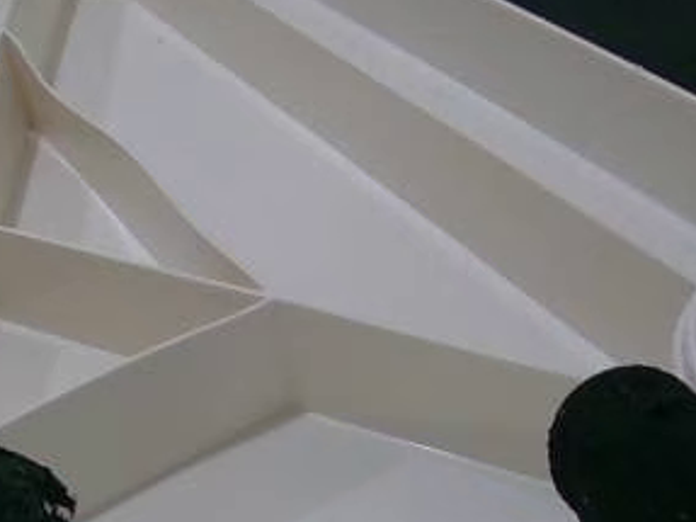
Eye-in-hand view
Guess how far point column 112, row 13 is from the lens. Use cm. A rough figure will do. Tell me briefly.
From where the picture was taken, point column 112, row 13 is about 37 cm away.
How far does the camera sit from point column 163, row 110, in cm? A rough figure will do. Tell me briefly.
Relative to the camera, point column 163, row 110 sits at a depth of 32 cm.
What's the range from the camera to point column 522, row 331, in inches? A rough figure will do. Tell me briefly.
From the lens, point column 522, row 331 is about 9 in away.
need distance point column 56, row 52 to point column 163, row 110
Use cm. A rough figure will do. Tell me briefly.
Point column 56, row 52 and point column 163, row 110 sit about 6 cm from each other.
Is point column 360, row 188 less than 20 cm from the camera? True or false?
false
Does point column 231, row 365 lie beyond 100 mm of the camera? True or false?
true
